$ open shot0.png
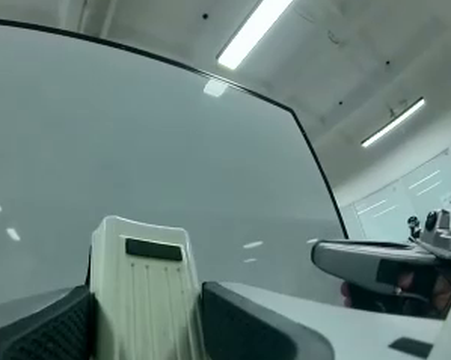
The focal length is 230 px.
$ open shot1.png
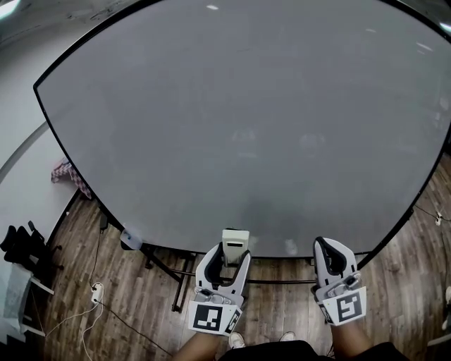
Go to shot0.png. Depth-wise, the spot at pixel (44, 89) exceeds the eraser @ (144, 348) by twenty centimetres.
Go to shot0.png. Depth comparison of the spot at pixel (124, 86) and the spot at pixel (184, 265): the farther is the spot at pixel (124, 86).
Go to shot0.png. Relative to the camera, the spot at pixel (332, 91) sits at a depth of three hundred fifty-three centimetres.
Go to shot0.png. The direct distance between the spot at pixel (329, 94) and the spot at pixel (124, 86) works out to three hundred eighty-five centimetres.
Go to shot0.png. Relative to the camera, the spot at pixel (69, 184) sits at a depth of twenty-four centimetres.
